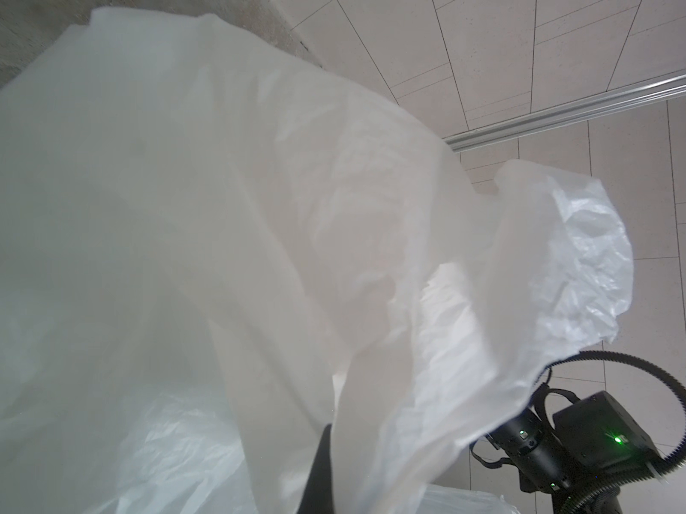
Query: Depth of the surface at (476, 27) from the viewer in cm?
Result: 50.0 cm
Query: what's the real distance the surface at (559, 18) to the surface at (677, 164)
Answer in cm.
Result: 41.7 cm
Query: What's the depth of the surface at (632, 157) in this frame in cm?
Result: 65.4 cm
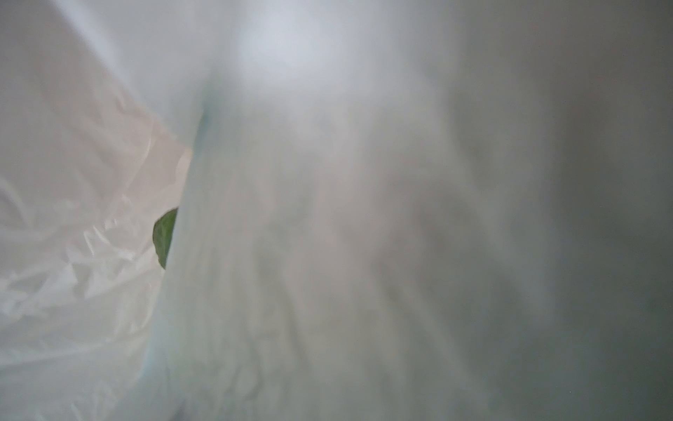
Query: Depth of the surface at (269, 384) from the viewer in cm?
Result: 13.5 cm
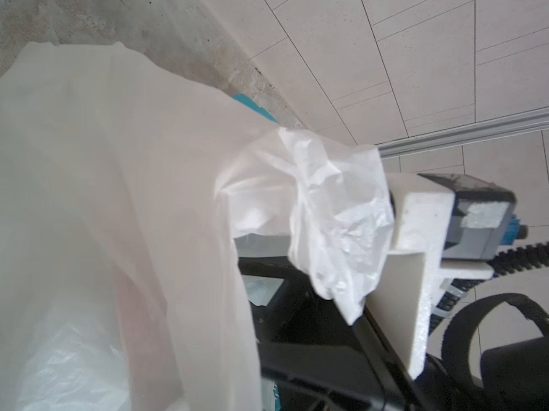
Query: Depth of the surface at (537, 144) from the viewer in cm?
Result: 77.3 cm
